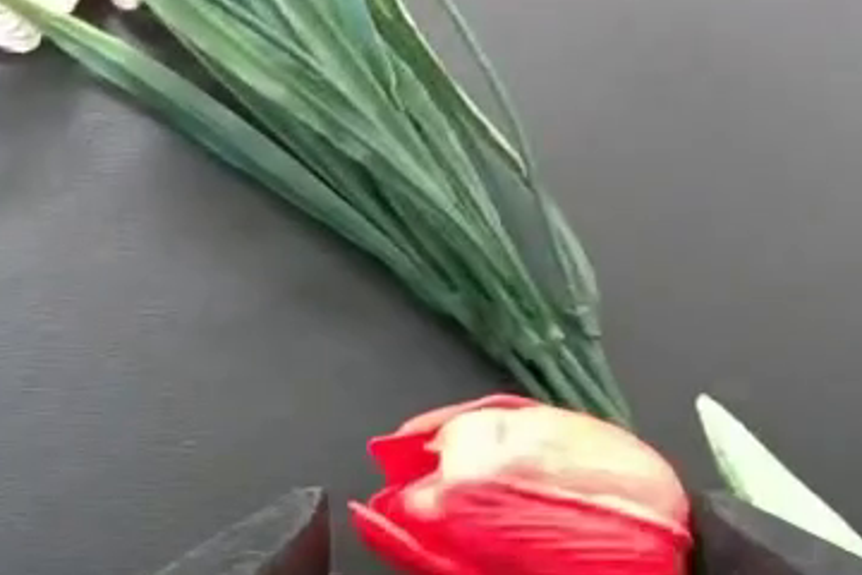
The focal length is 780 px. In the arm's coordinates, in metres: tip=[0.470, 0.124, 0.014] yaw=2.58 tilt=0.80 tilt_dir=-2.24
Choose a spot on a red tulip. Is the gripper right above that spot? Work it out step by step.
Red tulip: pixel (525, 511)
Where the gripper would land: (519, 530)
Error right in the picture: about -0.001 m
Error up in the picture: about 0.000 m
Picture right, in the arm's axes = (cos(yaw), sin(yaw)) = (cos(2.58), sin(2.58)) = (-0.846, 0.533)
Picture up, in the arm's axes = (-sin(yaw), cos(yaw)) = (-0.533, -0.846)
Move = error right * picture right + error up * picture up = -0.001 * (-0.846, 0.533) + 0.000 * (-0.533, -0.846) = (0.001, -0.001) m
Target = tip + move = (0.470, 0.124) + (0.001, -0.001) = (0.471, 0.123) m
Distance to move = sqrt(0.001^2 + (-0.001)^2) = 0.001 m
Lined up (within 0.02 m)? 0.001 < 0.02, so yes
